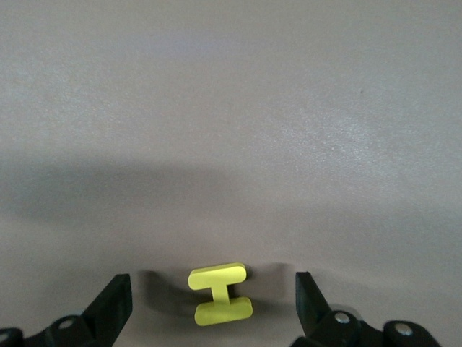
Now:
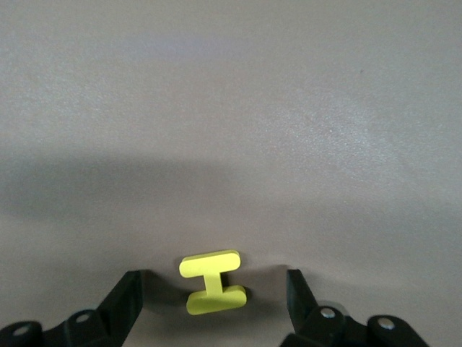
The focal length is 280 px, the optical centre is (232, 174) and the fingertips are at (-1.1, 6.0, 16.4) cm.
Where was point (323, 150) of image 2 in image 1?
[325, 167]
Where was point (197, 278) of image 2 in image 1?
[205, 290]
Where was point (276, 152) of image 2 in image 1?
[280, 169]
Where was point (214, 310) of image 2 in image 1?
[221, 321]
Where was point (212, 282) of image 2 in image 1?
[219, 294]
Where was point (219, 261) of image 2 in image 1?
[225, 274]
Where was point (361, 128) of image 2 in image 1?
[361, 145]
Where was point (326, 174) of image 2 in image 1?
[328, 190]
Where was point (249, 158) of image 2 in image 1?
[254, 175]
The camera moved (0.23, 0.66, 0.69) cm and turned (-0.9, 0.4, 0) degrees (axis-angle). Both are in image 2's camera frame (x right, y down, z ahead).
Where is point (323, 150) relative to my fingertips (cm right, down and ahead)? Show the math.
Same point in image 1: (325, 167)
Lens distortion: small
With the camera's turn undone = (325, 167) rotated by (0.9, -0.4, 0) degrees = (323, 163)
Disparity in y = 163 - 150 = 13 px
Pixels from centre = 163 - 174 = -11 px
Depth = (focal length * move down - pixels from centre * move ahead) / disparity = (280 * 0.66 - (-11) * 0.69) / 13 = (184.8 - (-7.59)) / 13 = 192.39 / 13 = 14.8 cm
Right of the camera = (x - centre x) * depth / focal length = (323 - 232) * 14.8 / 280 = 4.8 cm
Down from the camera = (y - centre y) * depth / focal length = (150 - 174) * 14.8 / 280 = -1.3 cm
From the fingertips = (right, down, depth) - fingertips = (4.8, -1.3, 14.8) - (-1.1, 6.0, 16.4) = (5.9, -7.3, -1.6) cm
Between the fingers? no
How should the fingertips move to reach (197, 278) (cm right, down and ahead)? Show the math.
Same point in image 1: (205, 290)
Lens distortion: small
With the camera's turn undone = (205, 290) rotated by (0.9, -0.4, 0) degrees = (203, 285)
Disparity in y = 285 - 278 = 7 px, too small to triangulate
Estimated depth ~ 15.4 cm
Right of the camera = (x - centre x) * depth / focal length = (197 - 232) * 15.4 / 280 = -1.9 cm
Down from the camera = (y - centre y) * depth / focal length = (278 - 174) * 15.4 / 280 = 5.7 cm
From the fingertips = (right, down, depth) - fingertips = (-1.9, 5.7, 15.4) - (-1.1, 6.0, 16.4) = (-0.8, -0.3, -1.0) cm
Between the fingers? yes
